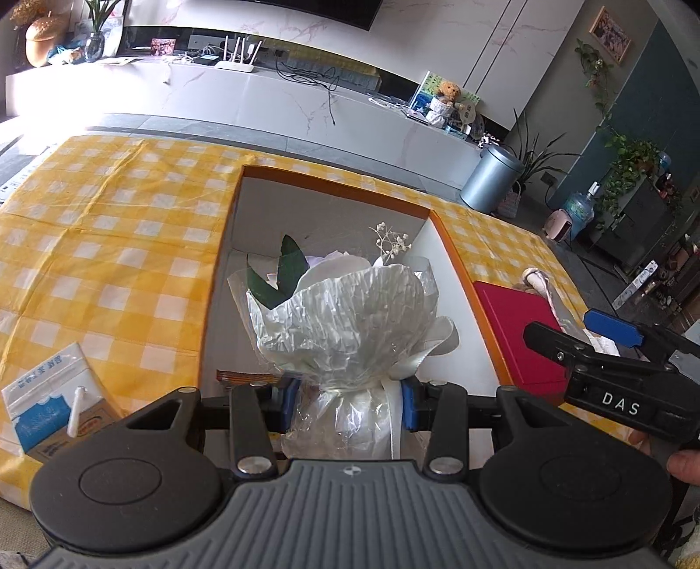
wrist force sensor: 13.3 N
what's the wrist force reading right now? The wrist force sensor reads 13.3 N.
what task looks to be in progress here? The gripper seems to be putting a wrapped bouquet into an open box or taking it out.
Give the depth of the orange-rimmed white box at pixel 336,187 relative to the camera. approximately 30.8 centimeters
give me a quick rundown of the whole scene A gripper is over a table with a yellow and white checked cloth, holding a white wrapped bouquet at an open white box with an orange rim. A small carton sits to the left and a flat red item to the right, with a second gripper marked DAS at the right edge. Behind is a living room with a long white cabinet, a router, a metal bin and plants.
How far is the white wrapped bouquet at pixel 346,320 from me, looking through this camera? approximately 11.1 centimeters
